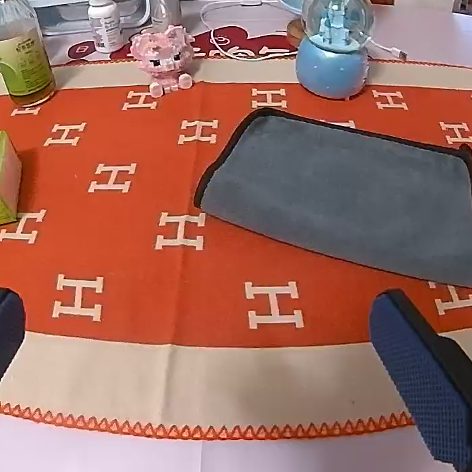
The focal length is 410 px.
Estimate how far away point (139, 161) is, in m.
0.471
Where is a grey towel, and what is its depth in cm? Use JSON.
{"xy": [361, 197], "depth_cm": 39.8}
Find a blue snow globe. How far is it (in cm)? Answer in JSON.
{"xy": [338, 13], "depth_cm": 47.0}
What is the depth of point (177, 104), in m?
0.546
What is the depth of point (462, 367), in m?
0.070
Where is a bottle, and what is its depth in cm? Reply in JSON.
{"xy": [14, 34], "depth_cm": 49.0}
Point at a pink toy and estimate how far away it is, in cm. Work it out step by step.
Pixel: (163, 55)
Edges: (158, 32), (175, 91)
Size in the image = √((175 - 158)² + (91 - 32)²) = 61 px
Actual size ≈ 8.6 cm
Distance from the camera = focal length · actual size / size in the image = 410 · 8.6 / 61 = 57.8 cm
